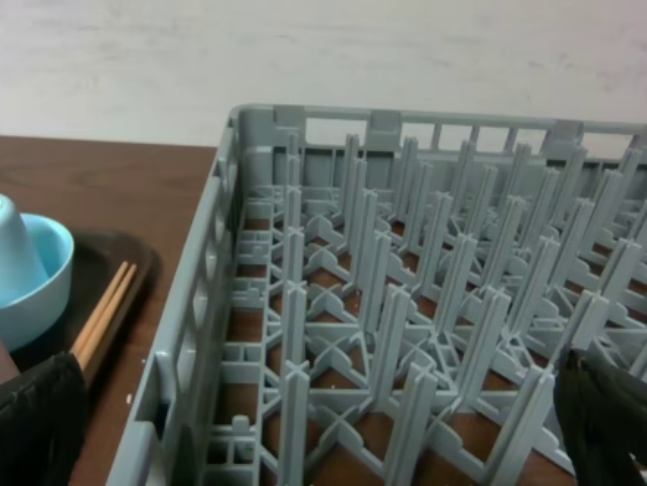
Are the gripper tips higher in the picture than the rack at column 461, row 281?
no
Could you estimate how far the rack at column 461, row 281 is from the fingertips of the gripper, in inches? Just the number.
9
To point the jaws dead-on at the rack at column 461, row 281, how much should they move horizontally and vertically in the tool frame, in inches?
right: 4, down: 4
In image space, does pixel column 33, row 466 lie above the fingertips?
no
